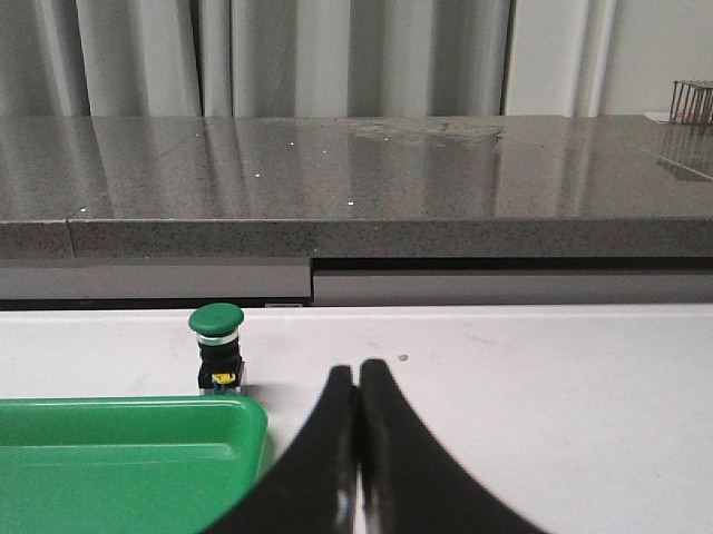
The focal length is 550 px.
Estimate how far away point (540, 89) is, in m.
1.07
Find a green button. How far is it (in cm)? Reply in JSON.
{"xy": [216, 319], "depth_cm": 39.2}
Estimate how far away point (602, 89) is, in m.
1.06
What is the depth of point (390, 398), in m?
0.10
